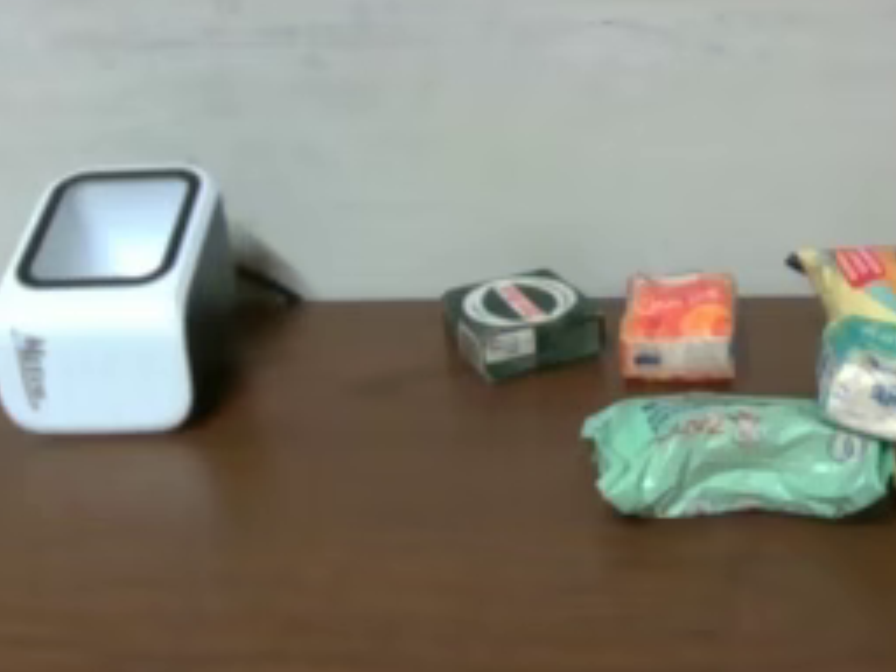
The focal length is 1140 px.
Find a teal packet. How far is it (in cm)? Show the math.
Pixel: (740, 456)
Edges: (593, 455), (890, 455)
Size in pixels = 890 − 593 = 297 px
Physical size ≈ 10.7 cm
Distance = focal length × physical size / size in pixels = 1140 × 10.7 / 297 = 41.1 cm
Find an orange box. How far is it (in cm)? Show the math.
Pixel: (684, 320)
Edges: (621, 330), (733, 330)
Size in pixels = 733 − 621 = 112 px
Physical size ≈ 4.9 cm
Distance = focal length × physical size / size in pixels = 1140 × 4.9 / 112 = 49.9 cm
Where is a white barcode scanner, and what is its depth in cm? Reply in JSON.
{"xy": [103, 292], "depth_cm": 47.6}
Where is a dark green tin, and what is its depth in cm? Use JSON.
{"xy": [526, 320], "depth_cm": 52.1}
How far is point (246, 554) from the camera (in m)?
0.421
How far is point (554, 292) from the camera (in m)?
0.541
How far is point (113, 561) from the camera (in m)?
0.420
